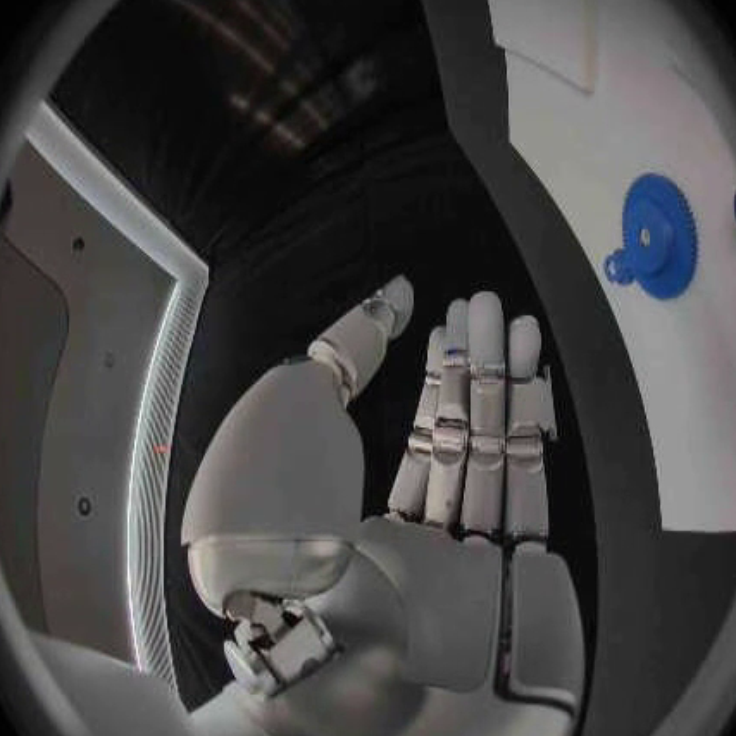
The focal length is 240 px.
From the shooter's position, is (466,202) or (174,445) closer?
(466,202)

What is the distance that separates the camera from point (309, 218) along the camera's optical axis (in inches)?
44.54

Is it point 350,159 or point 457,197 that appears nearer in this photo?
point 457,197

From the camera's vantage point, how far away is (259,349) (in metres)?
1.032

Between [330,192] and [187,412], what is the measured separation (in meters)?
1.347

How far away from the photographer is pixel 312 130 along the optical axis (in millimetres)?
947

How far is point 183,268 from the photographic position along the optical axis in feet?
4.336

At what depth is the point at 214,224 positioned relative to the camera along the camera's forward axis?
1.289m

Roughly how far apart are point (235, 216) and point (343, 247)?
0.913m

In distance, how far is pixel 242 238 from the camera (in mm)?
1463

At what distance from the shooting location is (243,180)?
1.094 meters

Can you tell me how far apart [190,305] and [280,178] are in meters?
0.959

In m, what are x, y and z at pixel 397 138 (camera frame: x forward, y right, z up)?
(1.018, 0.141, 0.962)

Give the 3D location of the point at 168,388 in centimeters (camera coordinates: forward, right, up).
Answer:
(124.9, -133.6, -8.9)

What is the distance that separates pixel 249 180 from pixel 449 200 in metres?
1.090

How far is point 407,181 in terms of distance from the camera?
90.4 cm

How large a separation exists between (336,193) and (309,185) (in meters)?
0.291

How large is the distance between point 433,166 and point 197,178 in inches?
48.96

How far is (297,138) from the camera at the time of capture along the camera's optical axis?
3.192 feet

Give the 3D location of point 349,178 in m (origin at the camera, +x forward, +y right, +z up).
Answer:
(1.080, -0.104, 0.784)
